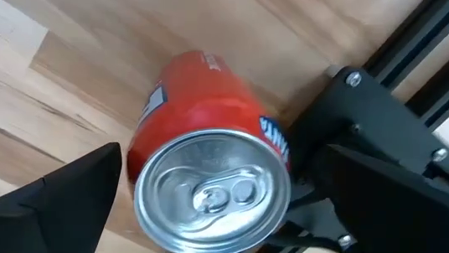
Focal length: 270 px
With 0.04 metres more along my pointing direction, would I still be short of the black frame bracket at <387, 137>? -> yes
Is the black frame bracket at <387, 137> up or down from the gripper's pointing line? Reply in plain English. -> In gripper coordinates, pointing straight at the black frame bracket at <387, 137> requires the gripper to move down.
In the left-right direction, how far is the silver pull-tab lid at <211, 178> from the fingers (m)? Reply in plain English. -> The lateral offset of the silver pull-tab lid at <211, 178> from the gripper fingertips is 0.008 metres left.
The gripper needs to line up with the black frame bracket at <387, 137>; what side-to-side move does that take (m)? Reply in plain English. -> To be in line with the black frame bracket at <387, 137>, the fingertips should slide 0.129 metres right.
